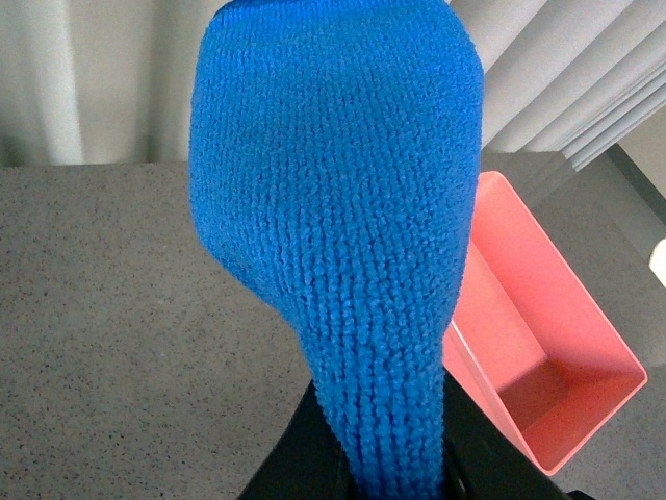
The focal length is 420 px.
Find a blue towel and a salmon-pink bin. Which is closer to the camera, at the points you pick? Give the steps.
Blue towel: pixel (336, 138), depth ≈ 9.2 cm
Salmon-pink bin: pixel (533, 349), depth ≈ 57.3 cm
Depths: 9.2 < 57.3
Closer: blue towel
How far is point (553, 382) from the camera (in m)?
0.55
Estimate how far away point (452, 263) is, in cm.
7.7
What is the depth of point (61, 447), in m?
0.32
